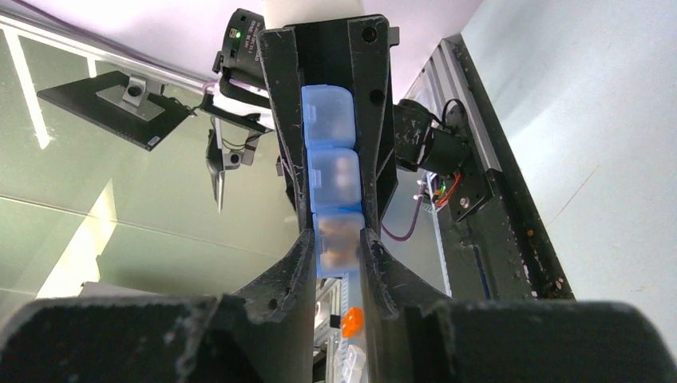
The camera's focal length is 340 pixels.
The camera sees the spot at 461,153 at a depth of 19.4 inches.
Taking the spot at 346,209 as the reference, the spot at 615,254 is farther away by 5.0 inches.
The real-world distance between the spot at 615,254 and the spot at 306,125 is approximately 11.2 inches.
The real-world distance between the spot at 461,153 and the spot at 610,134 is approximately 7.7 inches.
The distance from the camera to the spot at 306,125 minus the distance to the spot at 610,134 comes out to -6.3 inches.
